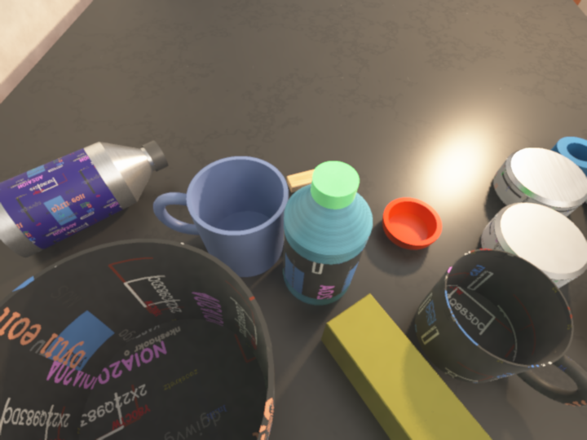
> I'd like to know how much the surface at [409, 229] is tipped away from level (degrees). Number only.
0
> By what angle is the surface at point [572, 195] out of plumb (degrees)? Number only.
90
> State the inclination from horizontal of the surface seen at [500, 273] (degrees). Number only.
88
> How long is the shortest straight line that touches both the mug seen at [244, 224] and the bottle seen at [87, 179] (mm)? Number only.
43
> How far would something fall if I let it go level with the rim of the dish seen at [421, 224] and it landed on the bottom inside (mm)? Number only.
15
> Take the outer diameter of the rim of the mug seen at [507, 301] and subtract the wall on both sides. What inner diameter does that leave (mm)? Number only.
84
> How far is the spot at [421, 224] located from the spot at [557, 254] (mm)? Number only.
118
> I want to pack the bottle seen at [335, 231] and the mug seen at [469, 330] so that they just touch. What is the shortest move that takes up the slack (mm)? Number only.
62
